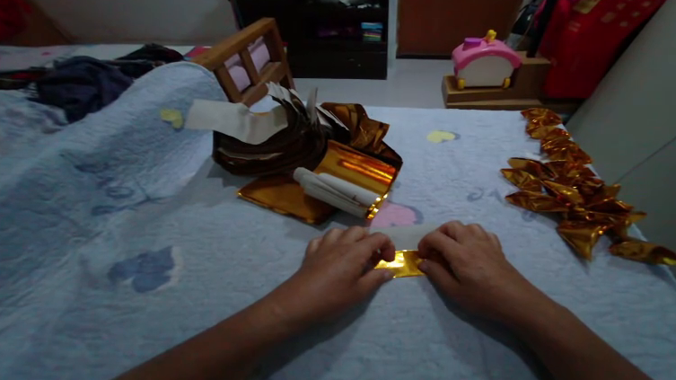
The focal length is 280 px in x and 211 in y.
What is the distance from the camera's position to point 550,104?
950 mm

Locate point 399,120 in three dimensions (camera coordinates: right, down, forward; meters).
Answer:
(0.125, -0.188, 0.536)

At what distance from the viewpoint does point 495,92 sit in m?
0.994

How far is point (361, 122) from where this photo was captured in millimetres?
453

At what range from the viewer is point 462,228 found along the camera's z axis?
0.306 meters

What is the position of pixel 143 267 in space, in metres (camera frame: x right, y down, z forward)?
(-0.212, 0.111, 0.366)

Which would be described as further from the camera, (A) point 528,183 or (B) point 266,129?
(B) point 266,129

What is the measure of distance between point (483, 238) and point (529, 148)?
0.278 meters

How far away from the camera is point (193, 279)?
1.147 feet

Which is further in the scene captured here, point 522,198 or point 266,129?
point 266,129

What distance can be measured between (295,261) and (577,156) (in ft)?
1.535

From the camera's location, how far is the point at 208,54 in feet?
2.144

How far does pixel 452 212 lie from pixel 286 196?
0.235 meters

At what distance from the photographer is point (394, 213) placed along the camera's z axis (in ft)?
1.233

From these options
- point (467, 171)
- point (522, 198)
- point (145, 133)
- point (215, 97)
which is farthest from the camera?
point (215, 97)

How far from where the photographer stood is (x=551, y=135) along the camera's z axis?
0.442 metres

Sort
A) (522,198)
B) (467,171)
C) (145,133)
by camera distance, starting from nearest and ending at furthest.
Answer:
1. (522,198)
2. (467,171)
3. (145,133)

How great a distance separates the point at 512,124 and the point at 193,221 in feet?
1.904

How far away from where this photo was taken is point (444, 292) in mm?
283

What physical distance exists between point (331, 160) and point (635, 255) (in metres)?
0.410

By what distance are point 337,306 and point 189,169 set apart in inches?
17.96

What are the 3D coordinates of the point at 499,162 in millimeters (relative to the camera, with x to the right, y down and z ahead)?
(267, -60, 420)

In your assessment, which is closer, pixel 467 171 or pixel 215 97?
pixel 467 171
